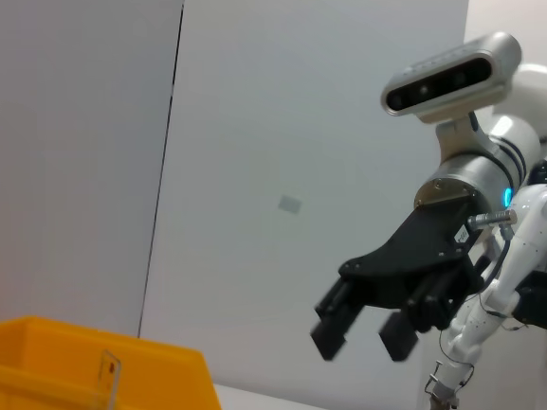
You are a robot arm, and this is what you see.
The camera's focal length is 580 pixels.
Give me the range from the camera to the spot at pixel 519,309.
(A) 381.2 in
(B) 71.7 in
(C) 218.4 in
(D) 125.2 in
B
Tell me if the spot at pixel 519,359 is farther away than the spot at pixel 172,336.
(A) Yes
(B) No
A
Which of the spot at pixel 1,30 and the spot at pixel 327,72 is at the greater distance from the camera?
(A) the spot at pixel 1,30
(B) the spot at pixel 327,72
B
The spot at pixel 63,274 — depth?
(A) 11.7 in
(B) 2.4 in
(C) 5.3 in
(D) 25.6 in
D
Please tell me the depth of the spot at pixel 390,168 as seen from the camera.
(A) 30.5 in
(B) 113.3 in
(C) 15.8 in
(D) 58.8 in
A
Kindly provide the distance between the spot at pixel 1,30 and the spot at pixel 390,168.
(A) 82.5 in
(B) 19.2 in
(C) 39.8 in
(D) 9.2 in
B
